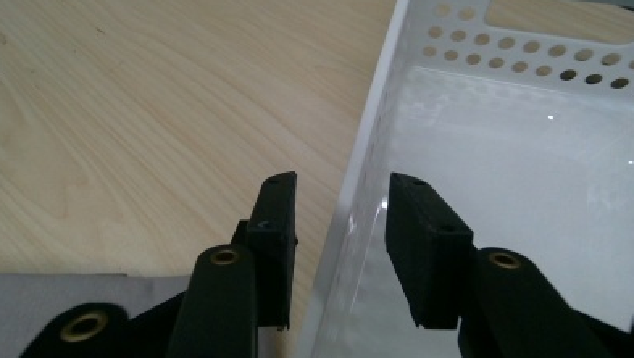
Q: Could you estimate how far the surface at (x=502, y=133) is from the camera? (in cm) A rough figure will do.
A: 22
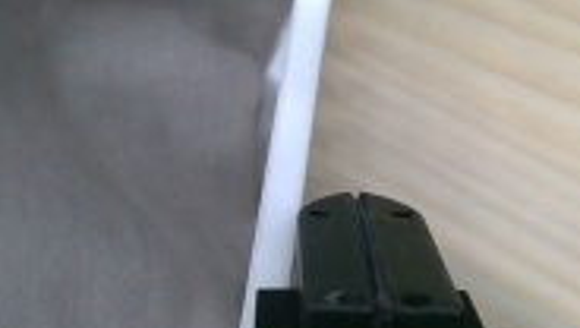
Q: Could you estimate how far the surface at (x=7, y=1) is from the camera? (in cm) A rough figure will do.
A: 19
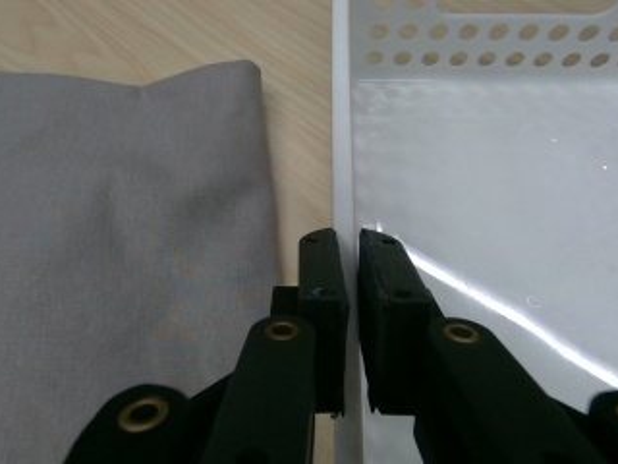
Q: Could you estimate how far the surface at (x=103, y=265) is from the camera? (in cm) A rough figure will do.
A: 16
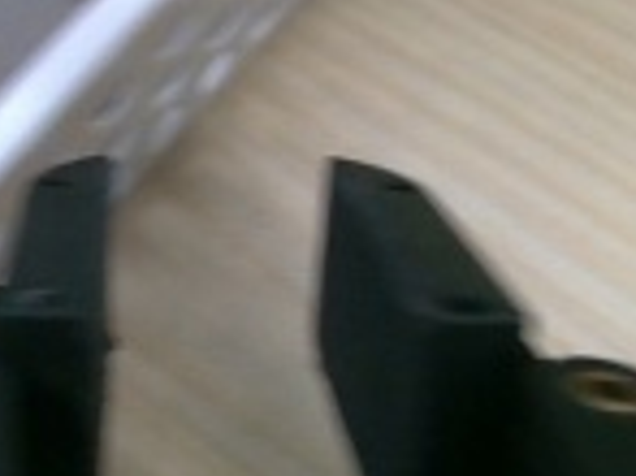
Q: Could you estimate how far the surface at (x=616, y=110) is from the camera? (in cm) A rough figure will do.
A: 19
